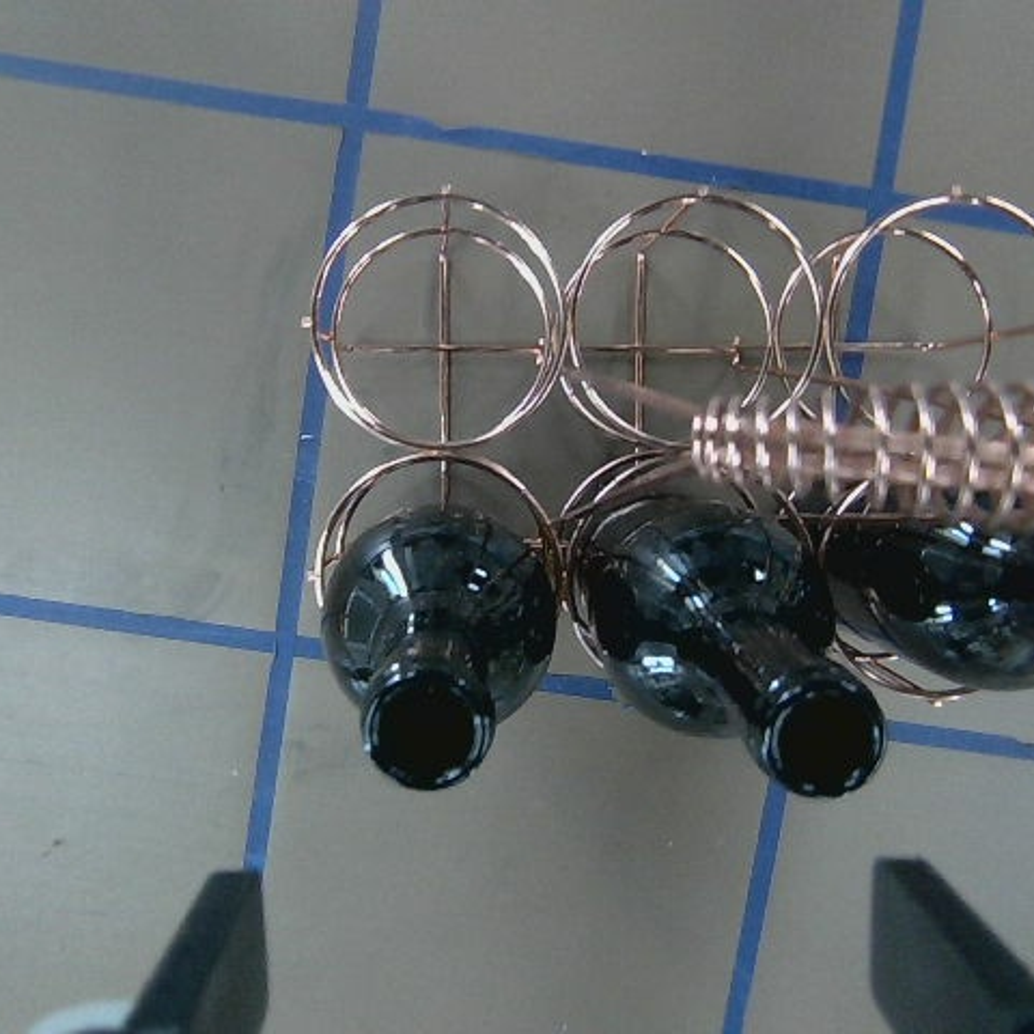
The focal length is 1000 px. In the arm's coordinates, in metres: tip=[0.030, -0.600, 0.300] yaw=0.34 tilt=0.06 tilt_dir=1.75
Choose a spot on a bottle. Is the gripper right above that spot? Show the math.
Bottle: pixel (442, 677)
Spot straight below the gripper: (526, 703)
Error right in the picture: about -0.021 m
Error up in the picture: about 0.025 m
Picture right, in the arm's axes = (cos(yaw), sin(yaw)) = (cos(0.34), sin(0.34)) = (0.943, 0.333)
Picture up, in the arm's axes = (-sin(yaw), cos(yaw)) = (-0.333, 0.943)
Move = error right * picture right + error up * picture up = -0.021 * (0.943, 0.333) + 0.025 * (-0.333, 0.943) = (-0.028, 0.017) m
Target = tip + move = (0.030, -0.600) + (-0.028, 0.017) = (0.002, -0.583) m
Length of the move = sqrt((-0.028)^2 + 0.017^2) = 0.033 m
Lined up (within 0.02 m)? 0.033 >= 0.02, so no
